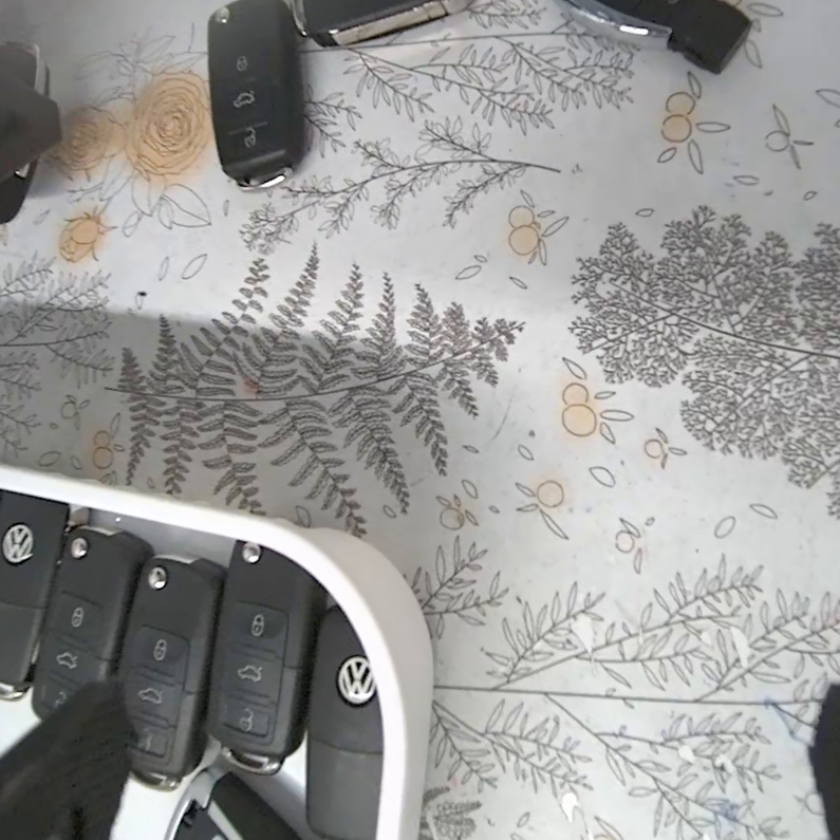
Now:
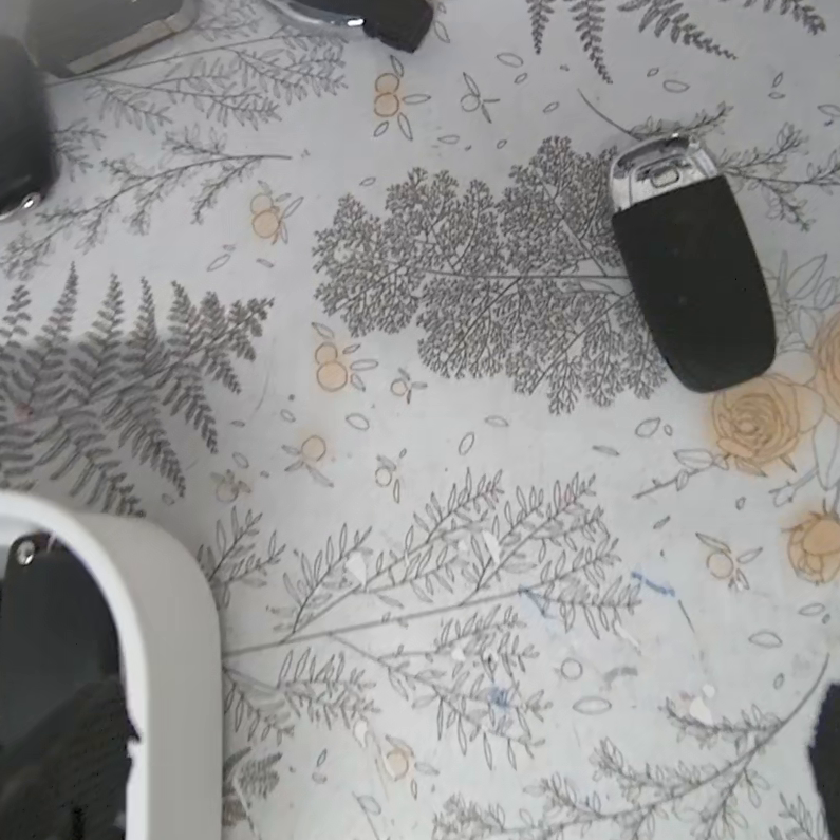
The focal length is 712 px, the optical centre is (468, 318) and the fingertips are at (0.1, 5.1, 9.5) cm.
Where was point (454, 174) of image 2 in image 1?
[748, 221]
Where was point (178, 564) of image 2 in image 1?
[399, 590]
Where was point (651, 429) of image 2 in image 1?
out of view
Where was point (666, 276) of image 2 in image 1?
out of view
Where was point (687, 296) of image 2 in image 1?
out of view
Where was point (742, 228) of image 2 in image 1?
out of view
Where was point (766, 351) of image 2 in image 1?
out of view
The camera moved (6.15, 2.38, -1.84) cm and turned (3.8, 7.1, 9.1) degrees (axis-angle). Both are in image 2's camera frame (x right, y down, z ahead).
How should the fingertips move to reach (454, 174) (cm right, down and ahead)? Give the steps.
In image 1: (748, 221)
Lens distortion: small
Without the rotation = (748, 221) rotated by (-3.8, -7.1, -9.1) degrees = (635, 237)
Parallax in x = 635 − 454 = 181 px
Pixels from centre = 635 − 468 = 167 px
Depth = (focal length × move right − pixels from centre × move ahead) ÷ parallax = (712 × 6.15 − 167 × (-1.84)) ÷ 181 = (4378.8 − (-307.28)) ÷ 181 = 4686.08 ÷ 181 = 25.9 cm
Right of the camera ≈ -0.5 cm
Down from the camera ≈ -4.9 cm
Offset = (right, down, depth) − fingertips = (-0.5, -4.9, 25.9) − (0.1, 5.1, 9.5) = (-0.6, -10.0, 16.4) cm
Is that point where the fingertips would close? no
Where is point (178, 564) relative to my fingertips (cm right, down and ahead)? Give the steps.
In image 1: (399, 590)
Lens distortion: small
Without the rotation = (399, 590) rotated by (-3.8, -7.1, -9.1) degrees = (356, 666)
Parallax in x = 356 − 178 = 178 px
Pixels from centre = 356 − 468 = -112 px
Depth = (focal length × move right − pixels from centre × move ahead) ÷ parallax = (712 × 6.15 − (-112) × (-1.84)) ÷ 178 = (4378.8 − 206.08) ÷ 178 = 4172.72 ÷ 178 = 23.4 cm
Right of the camera ≈ -9.6 cm
Down from the camera ≈ 7.6 cm
Offset = (right, down, depth) − fingertips = (-9.6, 7.6, 23.4) − (0.1, 5.1, 9.5) = (-9.7, 2.5, 13.9) cm
Is that point where the fingertips would close? no
